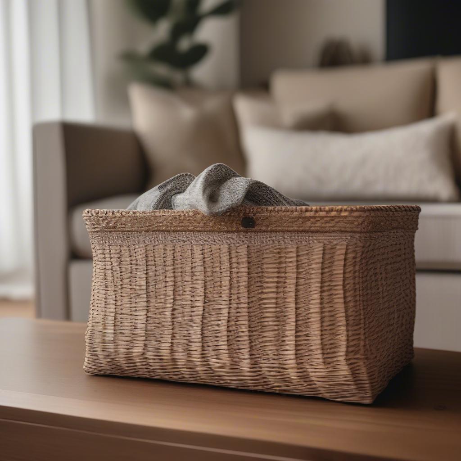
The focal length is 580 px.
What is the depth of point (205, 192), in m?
0.622
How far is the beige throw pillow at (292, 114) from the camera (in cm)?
192.4
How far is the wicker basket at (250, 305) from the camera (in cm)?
60.4
